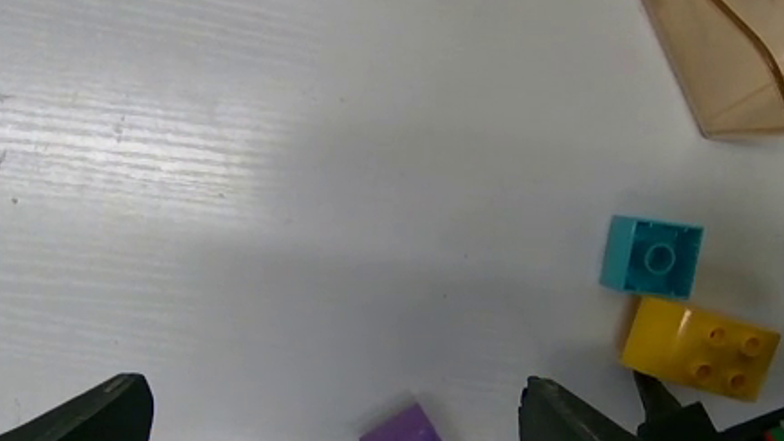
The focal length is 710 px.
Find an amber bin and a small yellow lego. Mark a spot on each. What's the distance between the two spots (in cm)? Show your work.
Amber bin: at (779, 33), depth: about 30.4 cm
Small yellow lego: at (680, 344), depth: about 28.8 cm
Gap in the image plane: about 14.3 cm
Depth gap = 30.4 - 28.8 = 1.6 cm
Total distance = sqrt(gap in the image plane^2 + depth gap^2) = sqrt(14.3^2 + 1.6^2) = 14.4 cm
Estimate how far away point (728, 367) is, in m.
0.29
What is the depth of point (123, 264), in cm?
29.8
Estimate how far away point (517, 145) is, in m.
0.30
